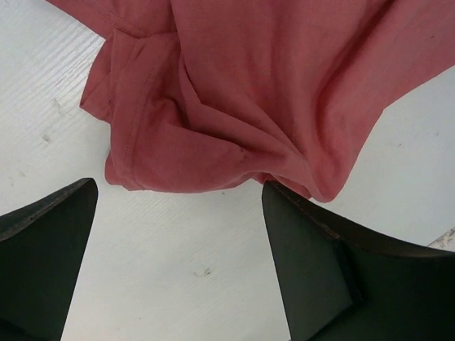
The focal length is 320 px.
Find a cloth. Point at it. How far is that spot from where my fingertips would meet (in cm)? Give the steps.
Where the fingertips would meet: at (179, 186), depth ~ 14.9 cm
Cloth: at (247, 64), depth ~ 21.1 cm
Ahead = object depth - fingertip depth = 21.1 - 14.9 = 6.2 cm
Right of the fingertips ~ 4.3 cm
Down from the fingertips ~ -7.4 cm
Straight-line distance = sqrt(ahead**2 + right**2 + down**2) = sqrt(6.2**2 + 4.3**2 + (-7.4)**2) = 10.6 cm
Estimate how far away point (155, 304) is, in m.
0.316
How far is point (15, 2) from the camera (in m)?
0.218
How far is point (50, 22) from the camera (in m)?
0.224
